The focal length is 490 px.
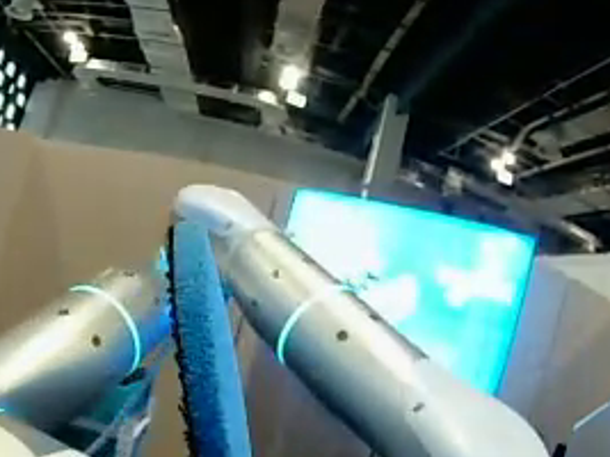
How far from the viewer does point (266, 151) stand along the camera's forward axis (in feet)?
23.413

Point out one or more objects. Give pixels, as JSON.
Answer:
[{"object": "insole", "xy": [218, 451]}]

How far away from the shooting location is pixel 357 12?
4912 mm

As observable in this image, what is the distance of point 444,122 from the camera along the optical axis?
21.124 feet

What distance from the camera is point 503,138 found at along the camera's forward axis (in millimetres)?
6346

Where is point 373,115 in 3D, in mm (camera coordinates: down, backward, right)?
(-1663, -6858, 999)

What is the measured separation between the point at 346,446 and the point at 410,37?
4.376 meters

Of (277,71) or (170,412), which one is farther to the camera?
(277,71)

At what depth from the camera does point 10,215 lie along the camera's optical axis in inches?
97.91

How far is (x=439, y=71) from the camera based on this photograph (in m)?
5.369

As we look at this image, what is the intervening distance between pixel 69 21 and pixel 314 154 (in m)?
4.048

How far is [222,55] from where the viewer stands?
6.206 meters

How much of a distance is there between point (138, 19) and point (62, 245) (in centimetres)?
419.5

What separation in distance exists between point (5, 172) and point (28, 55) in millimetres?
5160

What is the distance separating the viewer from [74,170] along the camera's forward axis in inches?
98.03

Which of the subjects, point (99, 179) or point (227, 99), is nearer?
point (99, 179)

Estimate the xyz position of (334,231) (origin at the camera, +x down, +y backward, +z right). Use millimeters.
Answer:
(13, -2046, 125)

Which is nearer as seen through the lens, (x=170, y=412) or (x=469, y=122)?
(x=170, y=412)
